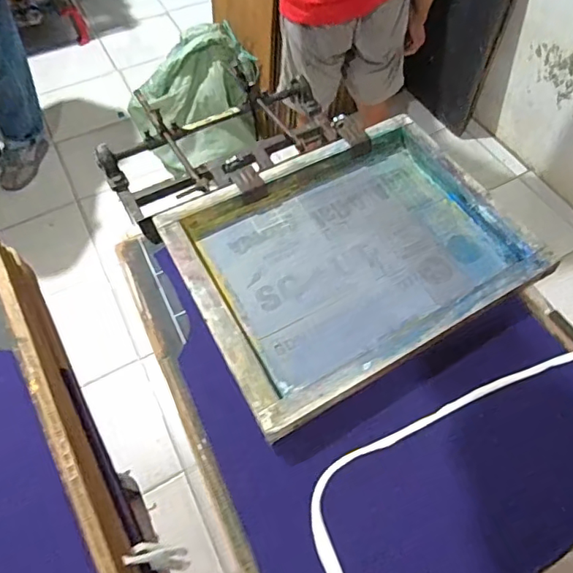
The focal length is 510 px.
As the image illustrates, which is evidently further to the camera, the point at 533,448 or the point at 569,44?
the point at 569,44

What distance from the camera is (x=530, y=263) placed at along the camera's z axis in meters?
0.877

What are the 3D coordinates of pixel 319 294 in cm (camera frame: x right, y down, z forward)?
(6.2, 1.2, 90.4)

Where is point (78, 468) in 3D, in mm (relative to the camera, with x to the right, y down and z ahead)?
(-251, 222, 686)

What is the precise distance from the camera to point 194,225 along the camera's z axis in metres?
1.004

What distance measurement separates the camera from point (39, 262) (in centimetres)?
214.4

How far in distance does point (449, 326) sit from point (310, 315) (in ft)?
0.760

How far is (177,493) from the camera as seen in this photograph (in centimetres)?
156.5

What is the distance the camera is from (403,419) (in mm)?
756

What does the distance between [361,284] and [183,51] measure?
156.5cm

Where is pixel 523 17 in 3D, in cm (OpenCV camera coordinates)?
(88.7, -100.6, 178.0)

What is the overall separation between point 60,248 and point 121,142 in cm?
63.4

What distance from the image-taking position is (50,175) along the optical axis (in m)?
2.419

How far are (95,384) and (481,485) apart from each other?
1171 mm

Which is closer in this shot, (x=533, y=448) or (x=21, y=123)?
(x=533, y=448)

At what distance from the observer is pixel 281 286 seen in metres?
0.923

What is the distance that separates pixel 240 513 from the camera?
0.715 meters

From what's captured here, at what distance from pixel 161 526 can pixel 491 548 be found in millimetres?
1074

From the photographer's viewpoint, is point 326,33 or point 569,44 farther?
point 569,44

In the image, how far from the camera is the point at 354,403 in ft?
2.503

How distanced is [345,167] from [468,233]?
306 mm

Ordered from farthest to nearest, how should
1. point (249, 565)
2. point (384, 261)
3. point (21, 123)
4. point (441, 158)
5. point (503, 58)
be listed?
point (21, 123) → point (503, 58) → point (441, 158) → point (384, 261) → point (249, 565)

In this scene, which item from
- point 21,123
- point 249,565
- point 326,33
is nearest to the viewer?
point 249,565
